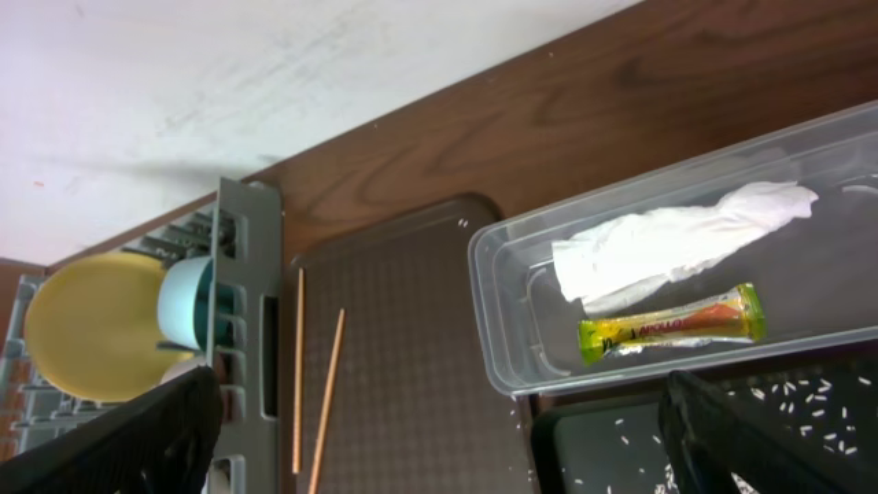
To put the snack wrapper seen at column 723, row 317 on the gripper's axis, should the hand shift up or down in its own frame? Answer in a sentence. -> To aim directly at the snack wrapper seen at column 723, row 317, the end effector must shift, in its own frame, down.
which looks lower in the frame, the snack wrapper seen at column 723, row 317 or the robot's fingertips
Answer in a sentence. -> The robot's fingertips are lower in the frame.
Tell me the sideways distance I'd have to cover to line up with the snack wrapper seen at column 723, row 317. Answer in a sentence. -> The arm's lateral step to align the jaws with the snack wrapper seen at column 723, row 317 is 21.7 centimeters to the right.
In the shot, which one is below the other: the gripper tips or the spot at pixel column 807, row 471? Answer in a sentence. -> In the shot, the spot at pixel column 807, row 471 is below the gripper tips.
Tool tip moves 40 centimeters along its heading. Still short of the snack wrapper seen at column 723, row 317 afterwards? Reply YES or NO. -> NO
